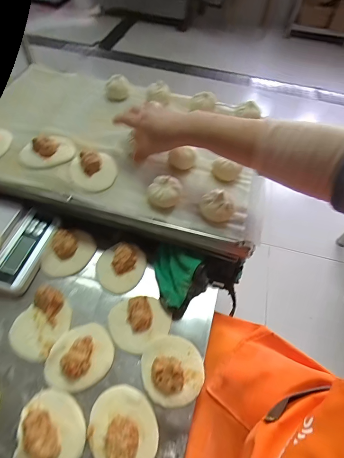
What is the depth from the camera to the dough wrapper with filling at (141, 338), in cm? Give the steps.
Opposite edges: (113, 341), (160, 304)
Actual span across the line of sight ≈ 9.3 cm
Span in the image = √((160 - 113)² + (341 - 304)²) = 60 px
Focal length ≈ 280 px
Distance = focal length × actual span / span in the image = 280 × 9.3 / 60 = 43.4 cm
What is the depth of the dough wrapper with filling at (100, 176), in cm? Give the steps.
Opposite edges: (68, 172), (117, 172)
Actual span across the line of sight ≈ 8.8 cm
Span in the image = 117 - 68 = 49 px
Distance = focal length × actual span / span in the image = 280 × 8.8 / 49 = 50.3 cm
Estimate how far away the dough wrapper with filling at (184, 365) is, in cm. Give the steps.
Opposite edges: (172, 335), (172, 408)
Actual span across the line of sight ≈ 10.4 cm
Span in the image = 408 - 335 = 73 px
Distance = focal length × actual span / span in the image = 280 × 10.4 / 73 = 39.9 cm
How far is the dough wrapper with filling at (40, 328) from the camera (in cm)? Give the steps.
Opposite edges: (62, 294), (17, 354)
Actual span across the line of sight ≈ 11.5 cm
Span in the image = √((62 - 17)² + (354 - 294)²) = 75 px
Distance = focal length × actual span / span in the image = 280 × 11.5 / 75 = 42.9 cm
